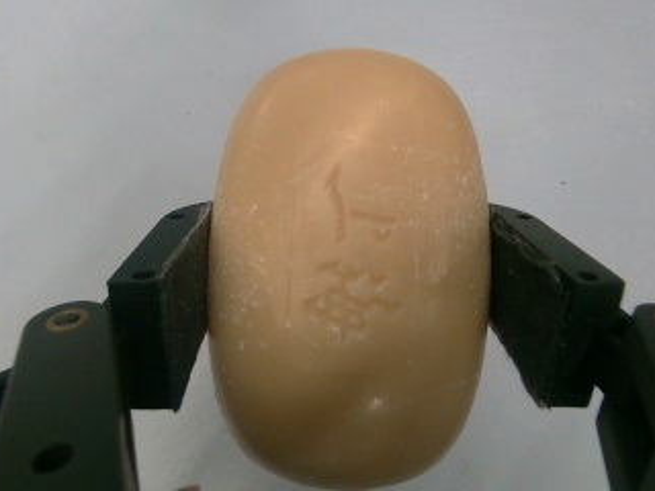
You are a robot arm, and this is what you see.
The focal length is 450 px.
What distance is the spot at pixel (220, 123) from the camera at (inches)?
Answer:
roughly 6.8 in
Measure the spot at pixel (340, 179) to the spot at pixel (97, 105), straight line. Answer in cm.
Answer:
roughly 14.0 cm
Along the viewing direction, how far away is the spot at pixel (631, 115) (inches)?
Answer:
roughly 7.0 in
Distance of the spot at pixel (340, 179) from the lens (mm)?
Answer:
roughly 77 mm
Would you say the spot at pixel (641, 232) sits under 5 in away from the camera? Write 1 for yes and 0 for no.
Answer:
0
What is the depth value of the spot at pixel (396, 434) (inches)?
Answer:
roughly 3.1 in
